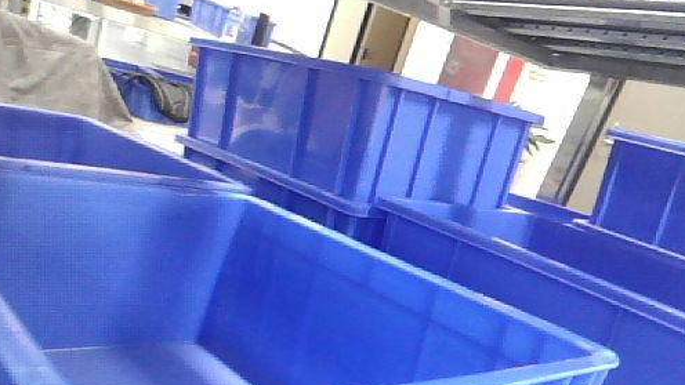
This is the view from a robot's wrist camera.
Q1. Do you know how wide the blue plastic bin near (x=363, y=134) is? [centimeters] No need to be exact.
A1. Approximately 15 cm

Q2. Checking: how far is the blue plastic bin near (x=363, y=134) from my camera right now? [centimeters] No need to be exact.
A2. Approximately 81 cm

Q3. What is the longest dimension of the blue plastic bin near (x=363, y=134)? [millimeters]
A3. Approximately 481 mm

